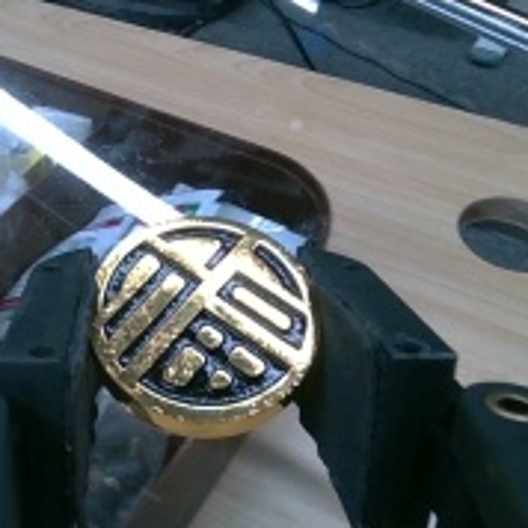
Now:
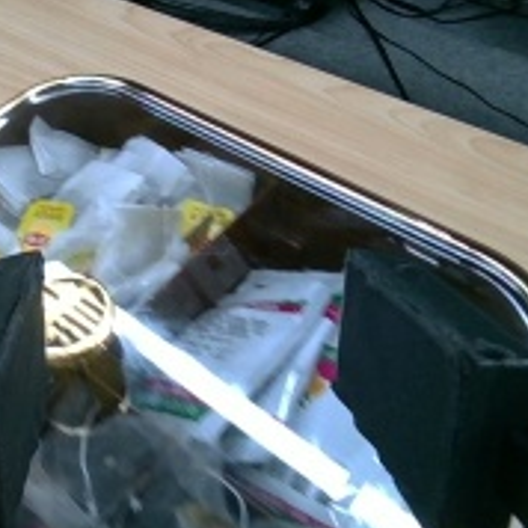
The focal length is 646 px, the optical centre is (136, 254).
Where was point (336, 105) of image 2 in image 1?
[187, 64]
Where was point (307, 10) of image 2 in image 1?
[220, 3]
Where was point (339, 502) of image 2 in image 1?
hidden
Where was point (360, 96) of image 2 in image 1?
[208, 55]
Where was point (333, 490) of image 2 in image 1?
hidden
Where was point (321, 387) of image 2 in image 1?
hidden
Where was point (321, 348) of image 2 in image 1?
hidden
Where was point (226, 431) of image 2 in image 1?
hidden
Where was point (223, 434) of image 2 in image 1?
hidden
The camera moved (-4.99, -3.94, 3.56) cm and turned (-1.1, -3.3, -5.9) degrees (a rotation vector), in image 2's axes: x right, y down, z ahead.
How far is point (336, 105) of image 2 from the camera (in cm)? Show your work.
In image 1: (187, 64)
Lens distortion: small
Without the rotation = (187, 64) rotated by (1.1, 3.3, 5.9) degrees = (245, 57)
Shift in x = 245 - 336 = -91 px
Pixels from centre = 245 - 136 = 109 px
Depth = (focal length * move right - pixels from centre * move ahead) / shift = (646 * (-4.99) - 109 * 3.56) / (-91) = (-3223.54 - 388.04) / (-91) = -3611.58 / (-91) = 39.7 cm
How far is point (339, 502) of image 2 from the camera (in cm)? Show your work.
In image 1: hidden, so can't triangulate
Estimated depth ≈ 19.9 cm
